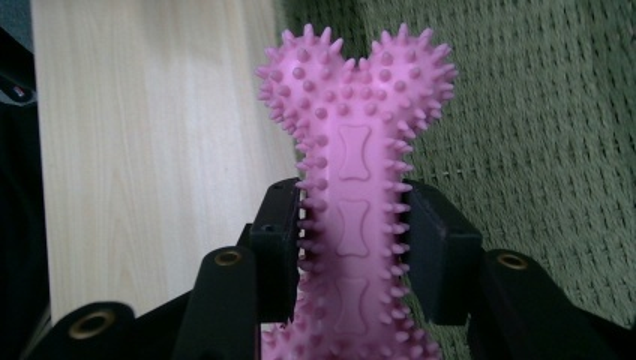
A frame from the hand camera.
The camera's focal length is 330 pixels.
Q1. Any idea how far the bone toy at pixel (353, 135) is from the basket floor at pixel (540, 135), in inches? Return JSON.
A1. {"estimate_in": 9.6}

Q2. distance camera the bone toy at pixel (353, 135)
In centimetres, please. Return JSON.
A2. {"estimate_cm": 7.4}

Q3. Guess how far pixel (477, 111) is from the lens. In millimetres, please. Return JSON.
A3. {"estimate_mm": 258}

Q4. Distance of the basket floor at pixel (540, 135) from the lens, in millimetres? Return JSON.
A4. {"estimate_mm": 251}

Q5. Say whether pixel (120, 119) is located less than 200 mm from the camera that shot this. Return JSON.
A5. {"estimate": false}

